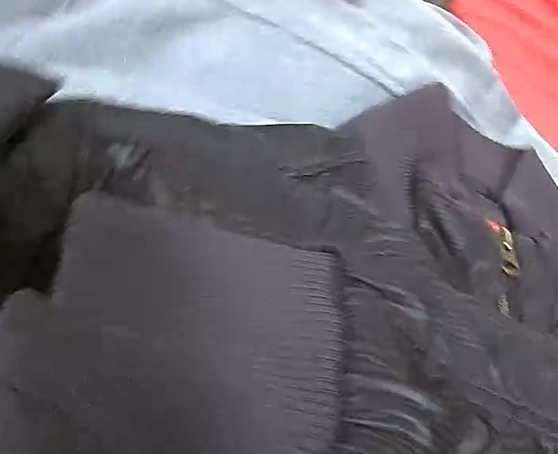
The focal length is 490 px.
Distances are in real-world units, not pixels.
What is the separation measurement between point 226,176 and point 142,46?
0.11m

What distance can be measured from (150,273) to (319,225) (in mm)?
87

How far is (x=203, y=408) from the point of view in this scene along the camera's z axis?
4.22 inches

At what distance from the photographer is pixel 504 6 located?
18.85 inches

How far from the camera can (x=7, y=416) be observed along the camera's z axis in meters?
0.09

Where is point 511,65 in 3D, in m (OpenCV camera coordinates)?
(0.251, -0.187, 0.468)

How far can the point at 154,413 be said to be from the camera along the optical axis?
0.336ft

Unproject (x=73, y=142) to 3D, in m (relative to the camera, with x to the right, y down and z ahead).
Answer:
(-0.079, -0.036, 0.178)

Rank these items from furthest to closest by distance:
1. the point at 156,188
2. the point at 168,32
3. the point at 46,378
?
the point at 168,32 > the point at 156,188 > the point at 46,378

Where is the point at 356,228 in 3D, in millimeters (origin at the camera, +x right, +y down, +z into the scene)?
(32, 0, 201)

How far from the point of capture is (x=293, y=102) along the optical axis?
10.87 inches

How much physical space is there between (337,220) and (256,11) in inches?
5.60

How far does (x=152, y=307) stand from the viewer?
121mm

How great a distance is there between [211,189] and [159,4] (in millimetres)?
133

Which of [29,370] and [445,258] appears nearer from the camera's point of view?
[29,370]

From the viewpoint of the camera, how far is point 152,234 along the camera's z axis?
0.14 meters

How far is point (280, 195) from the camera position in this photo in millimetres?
204

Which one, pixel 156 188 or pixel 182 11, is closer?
pixel 156 188

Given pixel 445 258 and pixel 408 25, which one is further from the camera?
pixel 408 25

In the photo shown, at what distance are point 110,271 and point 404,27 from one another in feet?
0.86

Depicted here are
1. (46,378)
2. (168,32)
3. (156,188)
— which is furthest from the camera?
(168,32)

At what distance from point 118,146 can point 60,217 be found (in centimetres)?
4.6

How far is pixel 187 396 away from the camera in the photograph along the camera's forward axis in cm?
10.8
